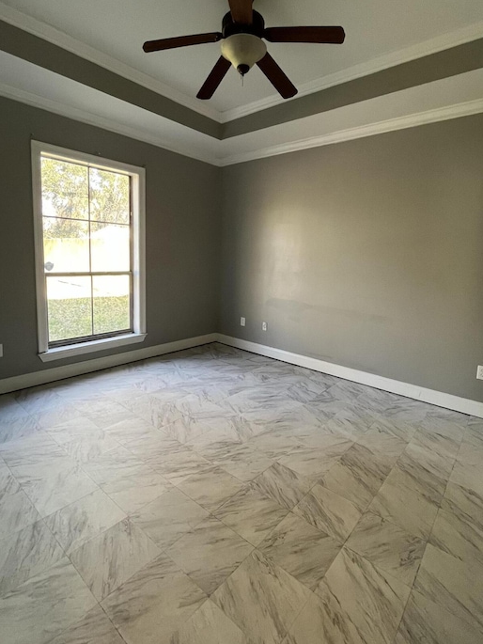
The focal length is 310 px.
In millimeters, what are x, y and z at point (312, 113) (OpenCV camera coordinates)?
(672, -1985, 2728)

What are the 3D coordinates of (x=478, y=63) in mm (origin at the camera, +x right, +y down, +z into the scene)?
(1633, -1785, 1933)

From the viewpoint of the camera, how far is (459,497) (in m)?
1.84

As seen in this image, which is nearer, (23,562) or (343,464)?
(23,562)

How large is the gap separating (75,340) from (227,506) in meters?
2.49

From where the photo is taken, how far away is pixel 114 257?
354 cm

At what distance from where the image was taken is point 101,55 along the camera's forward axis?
2.38 metres

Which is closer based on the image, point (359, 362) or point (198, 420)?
point (198, 420)

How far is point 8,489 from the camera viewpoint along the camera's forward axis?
6.01ft

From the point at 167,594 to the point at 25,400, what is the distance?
2228mm

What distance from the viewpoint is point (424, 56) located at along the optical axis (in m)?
2.10

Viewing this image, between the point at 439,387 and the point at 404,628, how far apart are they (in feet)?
7.03

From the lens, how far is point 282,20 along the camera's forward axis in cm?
198

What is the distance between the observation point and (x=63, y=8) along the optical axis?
193cm

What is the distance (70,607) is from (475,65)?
3.68 m

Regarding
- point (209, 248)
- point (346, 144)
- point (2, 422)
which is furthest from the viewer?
point (209, 248)

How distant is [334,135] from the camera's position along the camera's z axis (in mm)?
3118

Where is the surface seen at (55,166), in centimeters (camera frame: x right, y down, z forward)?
(-182, -155, 294)

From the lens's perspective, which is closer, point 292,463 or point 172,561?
point 172,561

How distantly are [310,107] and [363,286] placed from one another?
6.00ft

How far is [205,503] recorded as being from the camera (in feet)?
5.79

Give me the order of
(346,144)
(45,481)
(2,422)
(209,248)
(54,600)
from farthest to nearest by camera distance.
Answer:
(209,248)
(346,144)
(2,422)
(45,481)
(54,600)

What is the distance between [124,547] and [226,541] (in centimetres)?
46
